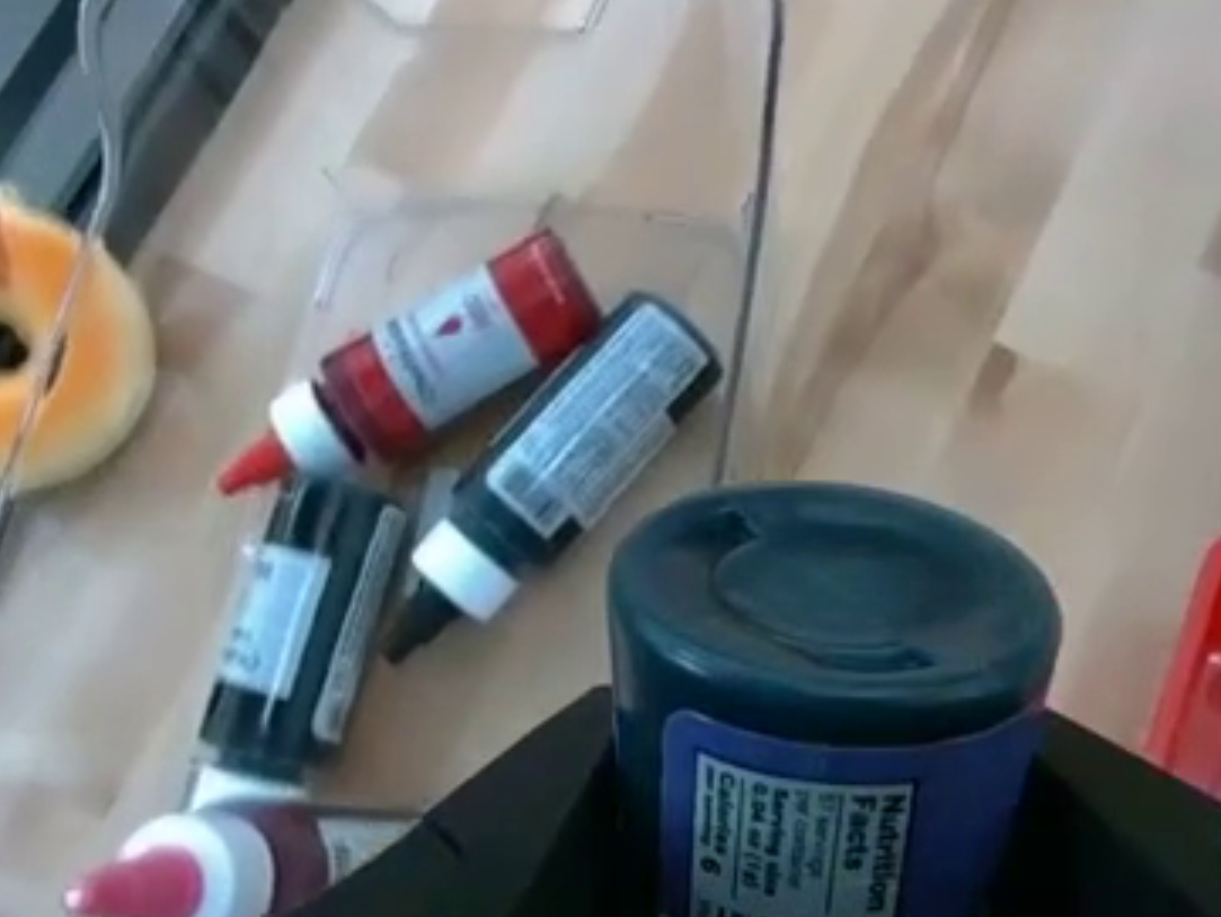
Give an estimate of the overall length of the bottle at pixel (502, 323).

11.7 cm

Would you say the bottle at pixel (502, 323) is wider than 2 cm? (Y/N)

Y

